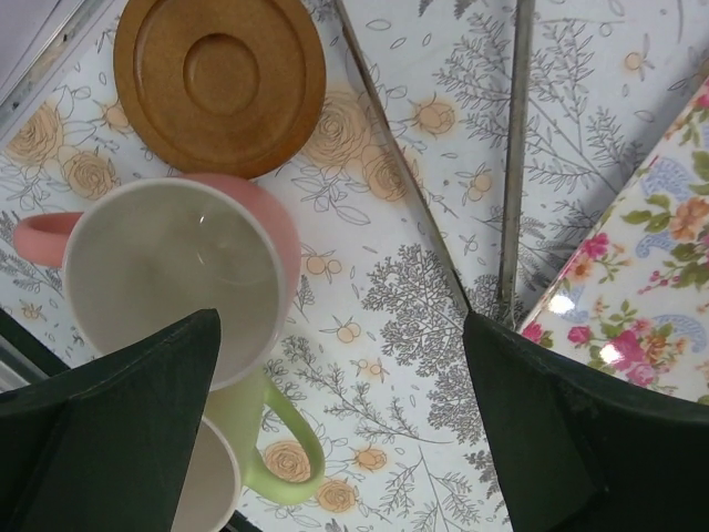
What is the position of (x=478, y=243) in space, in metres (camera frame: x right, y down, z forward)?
(0.077, -0.016, 0.253)

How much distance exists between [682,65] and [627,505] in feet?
0.831

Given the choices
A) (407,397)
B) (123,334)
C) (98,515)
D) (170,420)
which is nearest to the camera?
(98,515)

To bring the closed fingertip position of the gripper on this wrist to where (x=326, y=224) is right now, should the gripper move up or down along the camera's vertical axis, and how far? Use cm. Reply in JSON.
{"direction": "up", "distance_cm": 4.4}

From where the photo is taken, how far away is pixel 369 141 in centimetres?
23.9

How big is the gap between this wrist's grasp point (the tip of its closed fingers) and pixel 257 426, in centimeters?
10.0

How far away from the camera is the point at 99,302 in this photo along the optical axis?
17.7 cm

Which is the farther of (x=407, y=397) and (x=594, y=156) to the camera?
(x=407, y=397)

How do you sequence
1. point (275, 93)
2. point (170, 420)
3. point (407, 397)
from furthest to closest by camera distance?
point (407, 397) > point (275, 93) > point (170, 420)

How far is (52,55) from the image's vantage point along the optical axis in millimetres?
232

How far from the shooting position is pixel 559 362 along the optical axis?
98 mm

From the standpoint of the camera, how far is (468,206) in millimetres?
248

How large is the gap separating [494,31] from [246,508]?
1.109 ft

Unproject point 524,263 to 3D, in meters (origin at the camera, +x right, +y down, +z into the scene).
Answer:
(0.105, -0.004, 0.255)

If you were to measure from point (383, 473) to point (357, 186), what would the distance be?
19.4cm

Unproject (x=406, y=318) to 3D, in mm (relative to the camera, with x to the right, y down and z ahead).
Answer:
(37, 30, 266)

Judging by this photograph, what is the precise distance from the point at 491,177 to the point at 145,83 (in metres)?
0.193

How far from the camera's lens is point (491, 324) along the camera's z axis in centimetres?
12.6

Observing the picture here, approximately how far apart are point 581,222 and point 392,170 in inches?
4.46

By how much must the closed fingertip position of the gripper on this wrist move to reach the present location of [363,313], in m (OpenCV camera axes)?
(0.012, 0.008, 0.116)

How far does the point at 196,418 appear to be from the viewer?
127mm

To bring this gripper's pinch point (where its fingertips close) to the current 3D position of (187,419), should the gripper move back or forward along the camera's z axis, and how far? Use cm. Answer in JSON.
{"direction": "back", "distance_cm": 3.0}

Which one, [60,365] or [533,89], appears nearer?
[533,89]

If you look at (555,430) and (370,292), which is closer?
(555,430)

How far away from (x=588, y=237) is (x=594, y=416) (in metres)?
0.191

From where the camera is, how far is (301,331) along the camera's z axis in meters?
0.270

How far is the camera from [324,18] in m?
0.224
